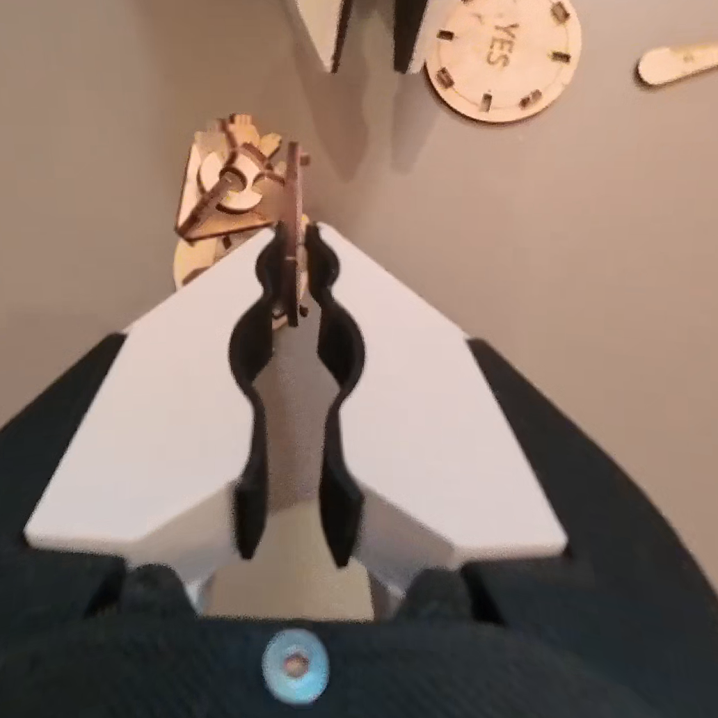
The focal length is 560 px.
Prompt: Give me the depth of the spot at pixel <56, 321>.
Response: 22.2 centimetres.

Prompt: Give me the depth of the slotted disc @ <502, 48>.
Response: 19.2 centimetres.

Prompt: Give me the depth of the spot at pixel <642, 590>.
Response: 6.8 centimetres.

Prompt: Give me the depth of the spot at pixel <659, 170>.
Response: 20.0 centimetres.

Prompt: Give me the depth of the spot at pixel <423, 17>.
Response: 12.6 centimetres.

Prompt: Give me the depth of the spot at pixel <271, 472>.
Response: 22.8 centimetres.

